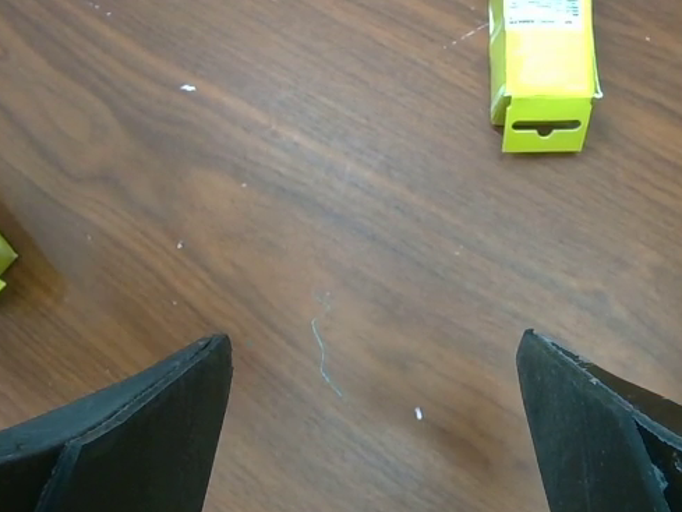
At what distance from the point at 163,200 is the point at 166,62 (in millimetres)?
80

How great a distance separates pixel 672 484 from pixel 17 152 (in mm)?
363

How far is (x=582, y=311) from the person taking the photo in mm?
242

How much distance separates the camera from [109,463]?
8.5 cm

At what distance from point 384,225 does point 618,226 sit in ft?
0.36

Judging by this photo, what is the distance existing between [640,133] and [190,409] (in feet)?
0.77

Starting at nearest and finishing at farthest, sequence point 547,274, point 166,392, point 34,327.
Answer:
point 166,392, point 547,274, point 34,327

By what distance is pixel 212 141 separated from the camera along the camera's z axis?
0.992ft

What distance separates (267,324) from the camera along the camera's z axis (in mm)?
277

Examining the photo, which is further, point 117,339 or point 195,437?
point 117,339

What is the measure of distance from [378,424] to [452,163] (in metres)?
0.13

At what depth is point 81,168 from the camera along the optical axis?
319 millimetres

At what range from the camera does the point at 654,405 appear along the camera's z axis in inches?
3.49

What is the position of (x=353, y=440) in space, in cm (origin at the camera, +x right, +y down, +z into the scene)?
(0.6, 8.7, 25.7)

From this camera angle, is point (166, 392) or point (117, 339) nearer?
point (166, 392)

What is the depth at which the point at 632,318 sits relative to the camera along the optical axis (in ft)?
0.77

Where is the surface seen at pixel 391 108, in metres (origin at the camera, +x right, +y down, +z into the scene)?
(0.026, -0.075, 0.281)

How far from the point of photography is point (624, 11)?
260 millimetres

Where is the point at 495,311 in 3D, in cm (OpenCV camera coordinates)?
(7.2, 2.6, 25.1)

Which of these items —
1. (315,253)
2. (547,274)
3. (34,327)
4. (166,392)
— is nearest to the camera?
(166,392)

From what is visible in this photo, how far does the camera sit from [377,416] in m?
0.26

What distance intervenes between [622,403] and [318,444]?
0.632 ft

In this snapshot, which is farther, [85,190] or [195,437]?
[85,190]
